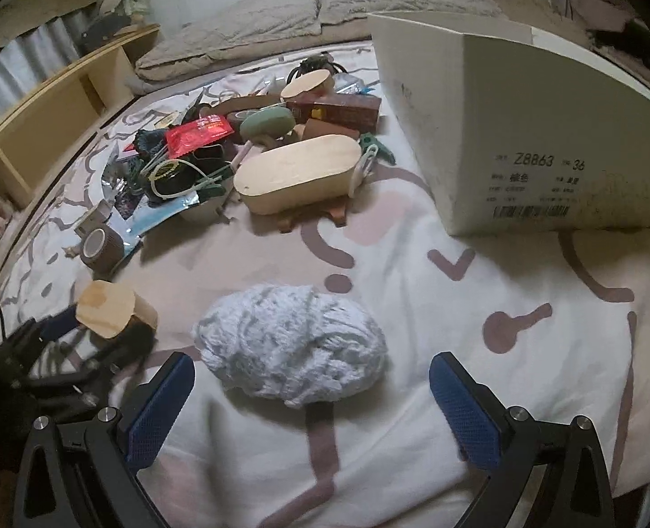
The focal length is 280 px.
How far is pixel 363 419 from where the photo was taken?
3.95 inches

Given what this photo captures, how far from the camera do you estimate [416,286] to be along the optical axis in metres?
0.14

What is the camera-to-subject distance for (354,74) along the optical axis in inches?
14.80

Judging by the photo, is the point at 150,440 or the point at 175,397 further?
the point at 175,397

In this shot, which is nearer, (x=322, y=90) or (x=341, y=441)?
(x=341, y=441)

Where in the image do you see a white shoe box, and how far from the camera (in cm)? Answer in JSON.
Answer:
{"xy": [514, 122], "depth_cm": 9.2}

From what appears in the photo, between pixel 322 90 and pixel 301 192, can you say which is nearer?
pixel 301 192

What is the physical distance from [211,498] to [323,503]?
0.05m

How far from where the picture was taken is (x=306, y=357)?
95 millimetres

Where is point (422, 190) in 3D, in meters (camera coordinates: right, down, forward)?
(0.066, -0.050, 0.177)

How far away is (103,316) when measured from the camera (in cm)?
13.9

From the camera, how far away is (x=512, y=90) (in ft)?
0.26

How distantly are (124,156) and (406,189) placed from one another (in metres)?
0.33

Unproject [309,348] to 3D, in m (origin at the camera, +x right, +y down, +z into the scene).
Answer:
(-0.005, 0.030, 0.096)

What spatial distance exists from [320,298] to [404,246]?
71mm

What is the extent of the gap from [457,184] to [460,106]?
0.141 ft

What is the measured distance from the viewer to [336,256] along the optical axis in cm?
15.9

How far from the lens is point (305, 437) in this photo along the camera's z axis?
0.328 ft
